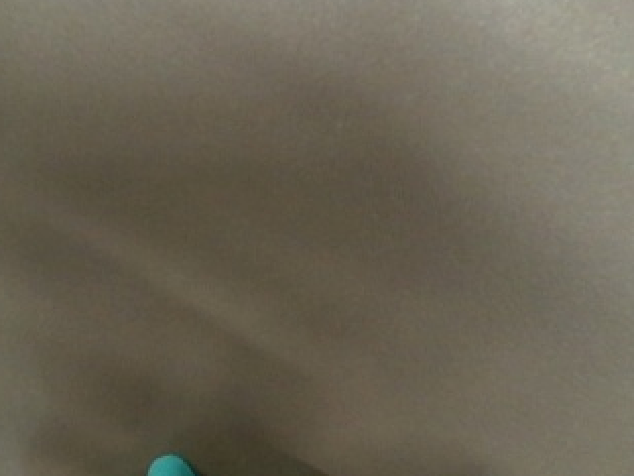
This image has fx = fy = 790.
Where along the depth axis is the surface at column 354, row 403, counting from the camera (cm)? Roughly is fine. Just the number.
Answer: 15
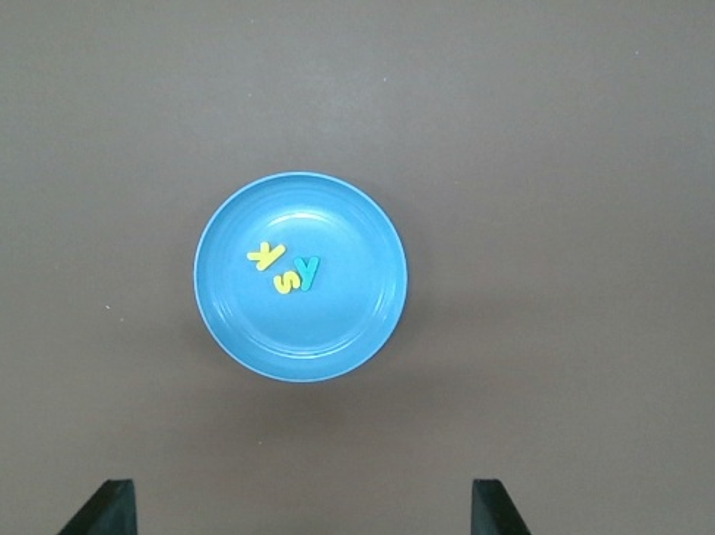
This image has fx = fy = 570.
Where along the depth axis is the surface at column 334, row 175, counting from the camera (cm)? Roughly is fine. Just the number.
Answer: 54
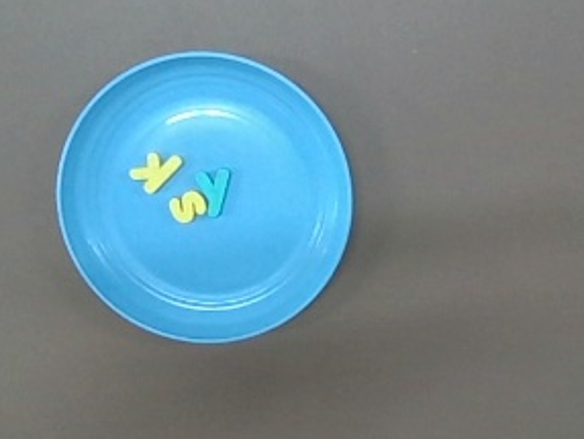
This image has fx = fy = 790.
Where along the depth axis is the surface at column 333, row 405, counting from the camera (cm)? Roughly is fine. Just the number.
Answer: 58
